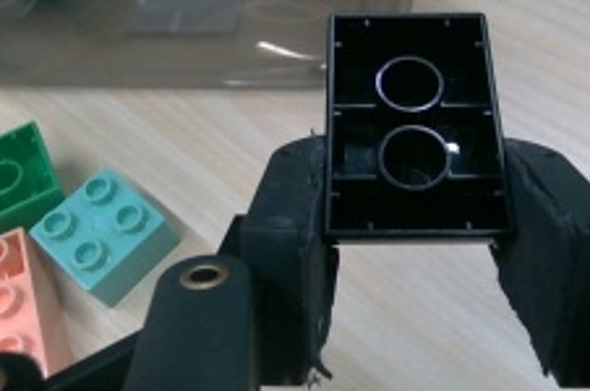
> If this photo were placed immediately to the right of another photo, would the teal brick at 105,235 be closer to the join than to this photo's outer edge?
1) no 2) yes
2)
> In a horizontally flipped, selfie-style version of this photo, is the teal brick at 105,235 on the right or left?
1) left 2) right
2)
